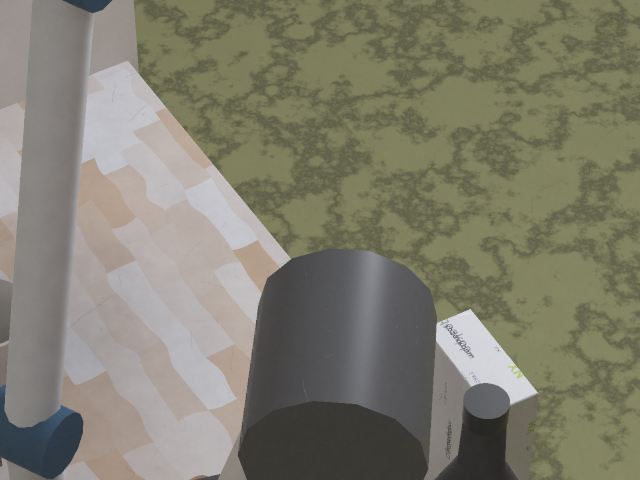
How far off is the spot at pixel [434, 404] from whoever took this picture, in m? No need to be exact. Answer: roughly 1.6 m
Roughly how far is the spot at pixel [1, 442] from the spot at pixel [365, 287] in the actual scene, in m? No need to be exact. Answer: roughly 0.4 m
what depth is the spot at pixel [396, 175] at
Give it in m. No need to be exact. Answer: roughly 3.2 m
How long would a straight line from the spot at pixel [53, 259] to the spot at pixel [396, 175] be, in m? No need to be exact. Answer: roughly 1.8 m
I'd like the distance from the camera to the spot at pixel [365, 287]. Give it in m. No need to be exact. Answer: roughly 1.2 m
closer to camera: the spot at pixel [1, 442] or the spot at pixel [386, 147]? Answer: the spot at pixel [1, 442]
